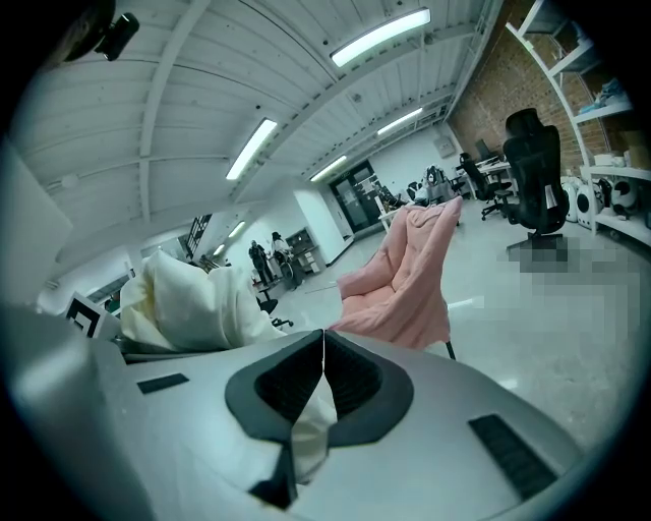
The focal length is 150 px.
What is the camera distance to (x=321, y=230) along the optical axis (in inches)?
177.79

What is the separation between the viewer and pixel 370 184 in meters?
4.658

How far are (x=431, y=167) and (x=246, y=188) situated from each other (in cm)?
381.9

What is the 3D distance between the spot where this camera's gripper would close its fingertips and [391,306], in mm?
454

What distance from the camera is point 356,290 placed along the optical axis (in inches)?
40.33

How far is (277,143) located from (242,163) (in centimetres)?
82.0

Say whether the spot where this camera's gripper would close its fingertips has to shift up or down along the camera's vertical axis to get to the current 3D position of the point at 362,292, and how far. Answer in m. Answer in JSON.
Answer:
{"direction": "down", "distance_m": 0.179}

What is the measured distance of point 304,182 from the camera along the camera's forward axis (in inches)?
179.24

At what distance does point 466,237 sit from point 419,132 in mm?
4221

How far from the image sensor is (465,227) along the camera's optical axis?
212.3 cm

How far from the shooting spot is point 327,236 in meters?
4.622

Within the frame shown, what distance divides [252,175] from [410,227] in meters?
3.260

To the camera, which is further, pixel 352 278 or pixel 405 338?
pixel 352 278

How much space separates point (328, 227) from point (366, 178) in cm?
209.0

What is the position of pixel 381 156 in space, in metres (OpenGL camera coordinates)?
(1.854, 3.386, -4.373)

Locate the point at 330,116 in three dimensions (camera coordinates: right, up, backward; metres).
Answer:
(0.080, 2.730, -2.331)

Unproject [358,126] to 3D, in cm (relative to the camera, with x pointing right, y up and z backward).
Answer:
(80.0, 323.4, -304.6)

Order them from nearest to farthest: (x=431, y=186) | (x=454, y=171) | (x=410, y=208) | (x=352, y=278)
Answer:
(x=410, y=208) → (x=352, y=278) → (x=431, y=186) → (x=454, y=171)

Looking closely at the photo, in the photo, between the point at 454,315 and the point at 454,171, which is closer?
the point at 454,315

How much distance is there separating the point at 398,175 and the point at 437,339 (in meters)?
5.237

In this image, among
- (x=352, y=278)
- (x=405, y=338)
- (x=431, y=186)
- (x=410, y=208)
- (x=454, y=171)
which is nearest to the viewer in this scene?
(x=405, y=338)

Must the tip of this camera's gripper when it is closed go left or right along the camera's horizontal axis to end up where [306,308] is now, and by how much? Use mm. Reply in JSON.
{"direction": "left", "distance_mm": 308}

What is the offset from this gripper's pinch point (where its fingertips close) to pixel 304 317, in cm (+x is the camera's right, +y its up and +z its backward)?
(-30.3, -81.7, -203.7)

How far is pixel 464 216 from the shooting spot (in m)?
2.571

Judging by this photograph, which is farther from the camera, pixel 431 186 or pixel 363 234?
pixel 363 234

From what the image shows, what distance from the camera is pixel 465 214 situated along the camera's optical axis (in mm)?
2644

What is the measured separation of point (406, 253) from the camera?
2.805ft
